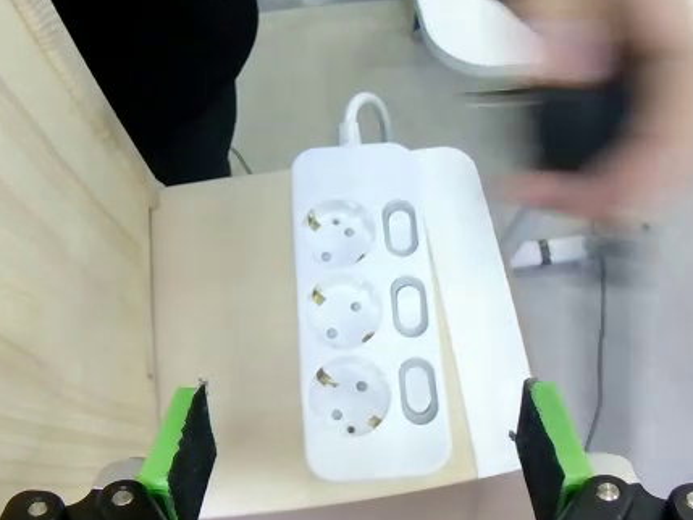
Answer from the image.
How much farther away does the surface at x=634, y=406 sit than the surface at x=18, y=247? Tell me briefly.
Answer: Around 105.5 cm deeper.
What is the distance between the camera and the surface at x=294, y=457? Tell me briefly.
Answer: It's about 29.7 cm away.
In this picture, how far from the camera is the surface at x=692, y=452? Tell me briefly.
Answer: The camera is 117.9 cm from the surface at x=692, y=452.
